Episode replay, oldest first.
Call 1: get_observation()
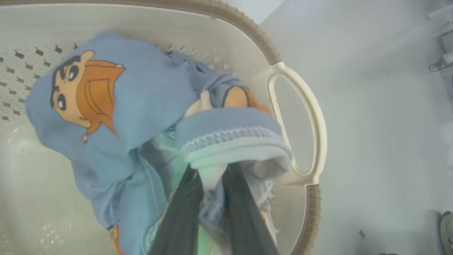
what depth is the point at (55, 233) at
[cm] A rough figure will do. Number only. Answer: 19
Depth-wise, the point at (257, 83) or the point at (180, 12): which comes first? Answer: point at (180, 12)
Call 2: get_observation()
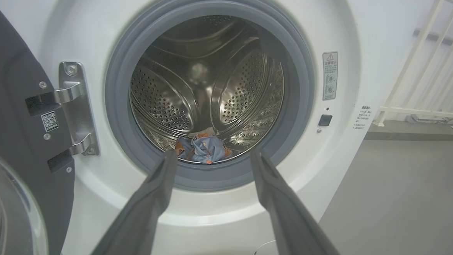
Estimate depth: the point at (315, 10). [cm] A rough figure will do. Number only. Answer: 27
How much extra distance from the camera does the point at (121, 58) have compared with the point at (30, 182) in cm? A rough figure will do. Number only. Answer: 6
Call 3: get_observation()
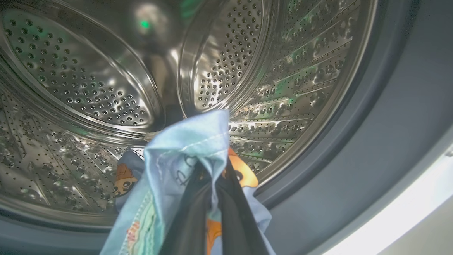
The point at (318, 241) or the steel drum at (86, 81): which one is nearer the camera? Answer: point at (318, 241)
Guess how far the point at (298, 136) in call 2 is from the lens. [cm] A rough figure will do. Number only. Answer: 36
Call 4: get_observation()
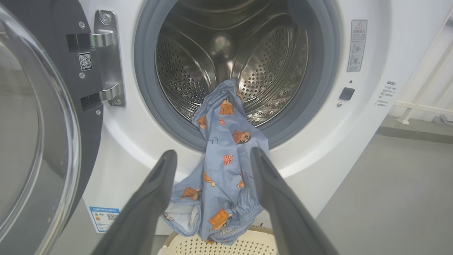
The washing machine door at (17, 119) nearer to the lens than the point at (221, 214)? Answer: Yes.
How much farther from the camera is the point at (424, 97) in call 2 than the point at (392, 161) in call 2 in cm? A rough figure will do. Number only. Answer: 33
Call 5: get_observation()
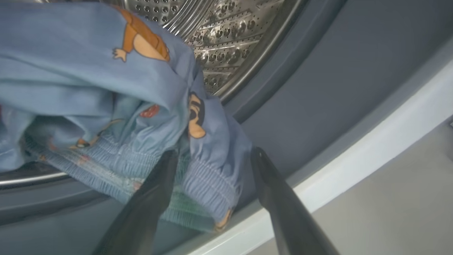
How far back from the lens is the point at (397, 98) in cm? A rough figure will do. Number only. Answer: 8
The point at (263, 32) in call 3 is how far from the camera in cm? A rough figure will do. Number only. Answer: 42
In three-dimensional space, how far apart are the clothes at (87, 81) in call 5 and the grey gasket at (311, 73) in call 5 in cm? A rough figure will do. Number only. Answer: 11
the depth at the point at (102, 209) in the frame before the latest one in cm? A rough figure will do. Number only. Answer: 41
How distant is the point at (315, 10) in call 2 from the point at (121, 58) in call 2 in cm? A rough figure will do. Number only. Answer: 27
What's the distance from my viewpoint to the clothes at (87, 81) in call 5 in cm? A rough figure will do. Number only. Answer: 7
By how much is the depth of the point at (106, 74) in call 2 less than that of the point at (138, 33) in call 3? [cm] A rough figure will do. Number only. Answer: 7
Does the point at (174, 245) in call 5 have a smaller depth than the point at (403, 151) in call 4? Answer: Yes.
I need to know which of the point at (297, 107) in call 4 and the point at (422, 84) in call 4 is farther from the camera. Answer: point at (422, 84) in call 4
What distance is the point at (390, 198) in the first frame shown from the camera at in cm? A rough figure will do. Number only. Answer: 51
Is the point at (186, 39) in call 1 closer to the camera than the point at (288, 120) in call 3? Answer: Yes.
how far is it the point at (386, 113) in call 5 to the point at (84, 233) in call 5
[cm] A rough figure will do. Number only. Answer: 17
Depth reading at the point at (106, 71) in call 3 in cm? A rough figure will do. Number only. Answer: 34
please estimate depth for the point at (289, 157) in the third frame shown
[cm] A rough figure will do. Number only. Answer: 22
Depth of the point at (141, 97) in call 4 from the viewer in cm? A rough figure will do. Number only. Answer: 31
